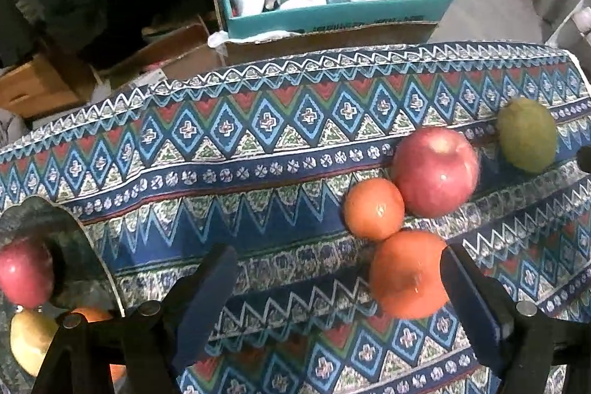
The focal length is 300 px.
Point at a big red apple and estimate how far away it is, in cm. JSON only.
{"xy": [436, 166], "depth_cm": 21.0}
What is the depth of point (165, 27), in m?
0.587
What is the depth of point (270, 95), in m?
0.256
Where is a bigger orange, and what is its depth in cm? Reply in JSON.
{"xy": [406, 284], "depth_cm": 18.4}
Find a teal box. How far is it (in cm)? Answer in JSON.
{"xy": [334, 16], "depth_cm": 37.0}
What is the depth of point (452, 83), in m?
0.304
